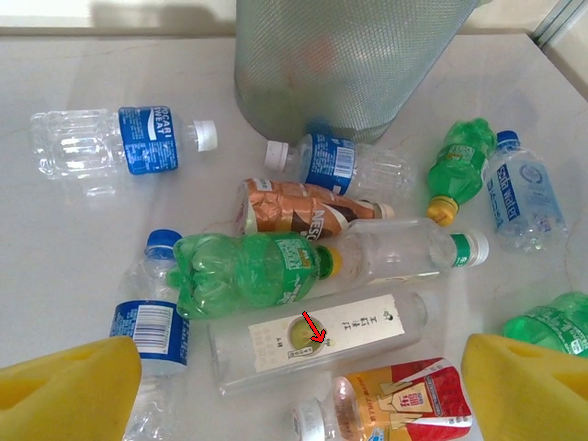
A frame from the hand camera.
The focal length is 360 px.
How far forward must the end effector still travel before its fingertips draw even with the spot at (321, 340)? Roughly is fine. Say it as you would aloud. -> One hundred thirty-six millimetres
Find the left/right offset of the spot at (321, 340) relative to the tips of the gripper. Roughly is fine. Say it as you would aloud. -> Seventeen millimetres to the right
